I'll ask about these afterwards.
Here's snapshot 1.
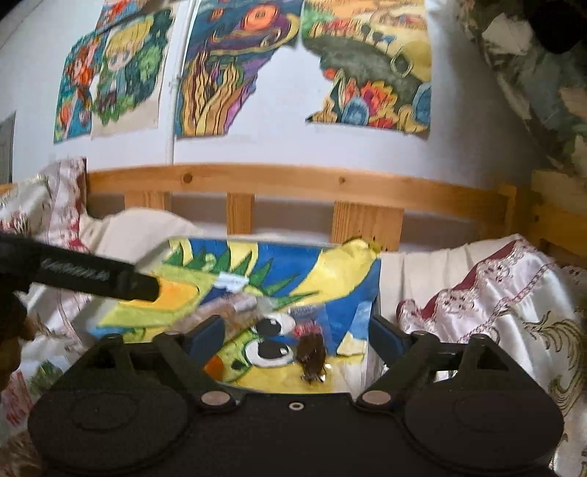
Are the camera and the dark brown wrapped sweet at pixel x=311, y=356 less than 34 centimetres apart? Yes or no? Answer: yes
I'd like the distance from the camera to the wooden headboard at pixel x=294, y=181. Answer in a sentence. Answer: The wooden headboard at pixel x=294, y=181 is at a depth of 44.5 centimetres.
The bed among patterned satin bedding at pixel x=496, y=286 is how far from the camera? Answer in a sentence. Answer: The depth at the bed among patterned satin bedding at pixel x=496, y=286 is 24.1 centimetres.
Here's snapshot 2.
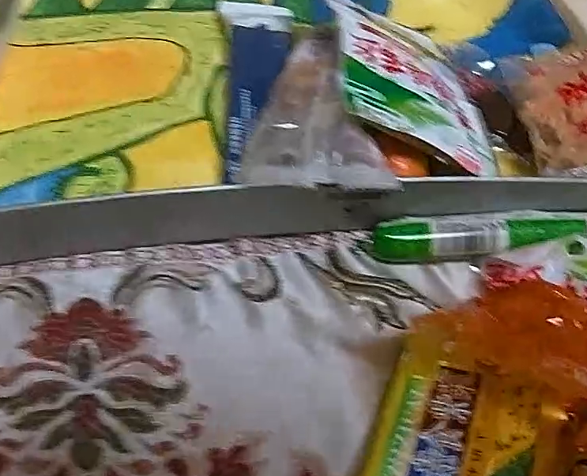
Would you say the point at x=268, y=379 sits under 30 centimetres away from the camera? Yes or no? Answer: yes
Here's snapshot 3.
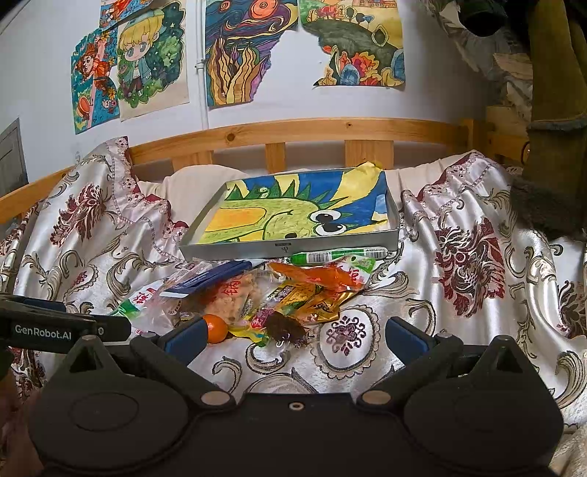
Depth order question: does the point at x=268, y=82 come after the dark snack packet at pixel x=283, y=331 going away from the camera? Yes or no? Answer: yes
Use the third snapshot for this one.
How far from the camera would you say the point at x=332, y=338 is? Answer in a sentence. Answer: Seen from the camera, the point at x=332, y=338 lies at a depth of 23.3 centimetres.
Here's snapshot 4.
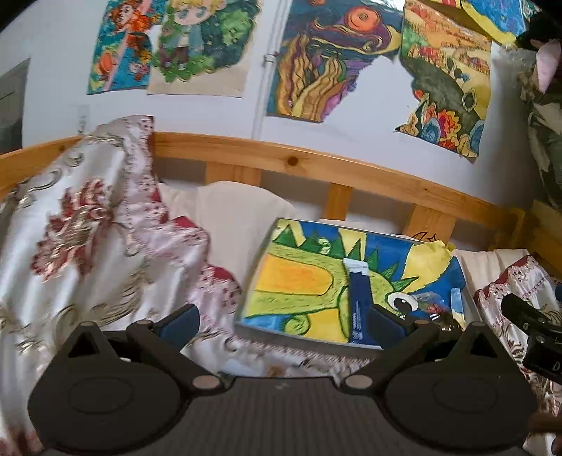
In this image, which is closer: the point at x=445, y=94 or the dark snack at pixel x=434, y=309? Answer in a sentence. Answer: Of the dark snack at pixel x=434, y=309 and the point at x=445, y=94, the one nearer the lens is the dark snack at pixel x=434, y=309.
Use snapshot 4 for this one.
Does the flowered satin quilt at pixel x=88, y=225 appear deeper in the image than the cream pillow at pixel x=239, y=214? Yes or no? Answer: no
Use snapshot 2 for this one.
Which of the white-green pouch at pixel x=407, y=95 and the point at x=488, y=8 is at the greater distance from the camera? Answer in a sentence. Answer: Seen from the camera, of the white-green pouch at pixel x=407, y=95 and the point at x=488, y=8 the further one is the point at x=488, y=8.
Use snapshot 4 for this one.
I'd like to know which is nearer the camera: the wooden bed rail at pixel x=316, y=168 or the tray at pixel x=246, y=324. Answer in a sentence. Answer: Of the wooden bed rail at pixel x=316, y=168 and the tray at pixel x=246, y=324, nearest the camera position is the tray.
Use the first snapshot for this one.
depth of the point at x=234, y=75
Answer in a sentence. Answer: The camera sees the point at x=234, y=75 at a depth of 46.8 centimetres.
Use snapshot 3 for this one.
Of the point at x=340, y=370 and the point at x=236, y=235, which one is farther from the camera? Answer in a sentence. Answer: Comparing the point at x=236, y=235 with the point at x=340, y=370, the object at greater depth is the point at x=236, y=235.
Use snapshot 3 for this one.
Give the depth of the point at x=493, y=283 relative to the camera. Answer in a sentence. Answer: The estimated depth of the point at x=493, y=283 from the camera is 21.8 centimetres.
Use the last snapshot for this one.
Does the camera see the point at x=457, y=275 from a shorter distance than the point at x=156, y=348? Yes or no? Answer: no
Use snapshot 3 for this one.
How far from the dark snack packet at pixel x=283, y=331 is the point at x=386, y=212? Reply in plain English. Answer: Straight-line distance, the point at x=386, y=212 to the dark snack packet at pixel x=283, y=331: 28.9 centimetres.
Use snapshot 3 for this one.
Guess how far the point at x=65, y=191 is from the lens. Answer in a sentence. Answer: In camera coordinates, the point at x=65, y=191 has a depth of 42.1 centimetres.
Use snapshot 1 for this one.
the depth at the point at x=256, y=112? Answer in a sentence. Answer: The point at x=256, y=112 appears at a camera distance of 48.8 centimetres.
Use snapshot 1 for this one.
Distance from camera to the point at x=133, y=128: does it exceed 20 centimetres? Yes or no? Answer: yes
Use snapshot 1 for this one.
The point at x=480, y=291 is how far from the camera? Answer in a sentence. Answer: Measured from the camera, the point at x=480, y=291 is 25.4 centimetres away.
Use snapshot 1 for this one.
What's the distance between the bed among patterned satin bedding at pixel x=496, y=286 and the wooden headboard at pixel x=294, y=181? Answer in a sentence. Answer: The segment joining the bed among patterned satin bedding at pixel x=496, y=286 and the wooden headboard at pixel x=294, y=181 has a length of 33.9 centimetres.
